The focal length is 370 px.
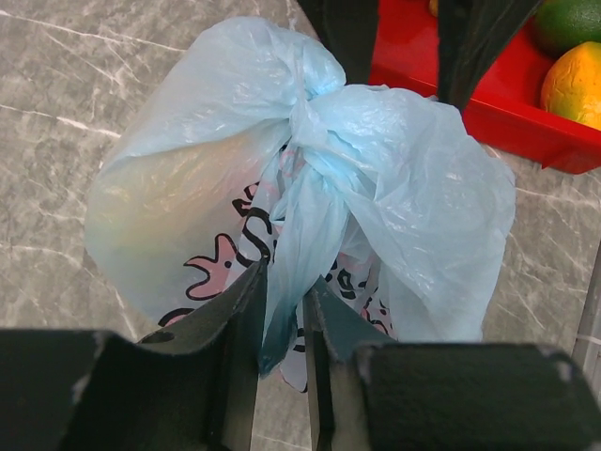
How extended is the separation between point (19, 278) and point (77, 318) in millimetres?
65

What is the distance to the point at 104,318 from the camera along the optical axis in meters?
0.318

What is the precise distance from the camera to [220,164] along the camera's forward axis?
0.169 m

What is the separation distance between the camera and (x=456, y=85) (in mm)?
181

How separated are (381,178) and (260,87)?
0.066 m

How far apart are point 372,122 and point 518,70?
34.0cm

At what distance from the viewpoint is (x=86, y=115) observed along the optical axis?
1.177 feet

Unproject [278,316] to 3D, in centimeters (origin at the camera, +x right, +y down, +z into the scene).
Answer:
(-0.8, 3.3, 13.8)

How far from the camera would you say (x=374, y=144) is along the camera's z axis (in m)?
0.149

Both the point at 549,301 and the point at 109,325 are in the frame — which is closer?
the point at 109,325

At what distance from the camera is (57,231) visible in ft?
1.090

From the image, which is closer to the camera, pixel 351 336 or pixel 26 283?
pixel 351 336

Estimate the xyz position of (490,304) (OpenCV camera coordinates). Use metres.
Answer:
(0.177, 0.071, 0.337)

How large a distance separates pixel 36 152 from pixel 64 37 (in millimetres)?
129

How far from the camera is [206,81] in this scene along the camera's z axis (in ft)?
0.548

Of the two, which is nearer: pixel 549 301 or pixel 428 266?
pixel 428 266

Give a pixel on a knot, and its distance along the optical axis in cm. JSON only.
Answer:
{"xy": [305, 117], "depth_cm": 15.0}

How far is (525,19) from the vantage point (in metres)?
0.179
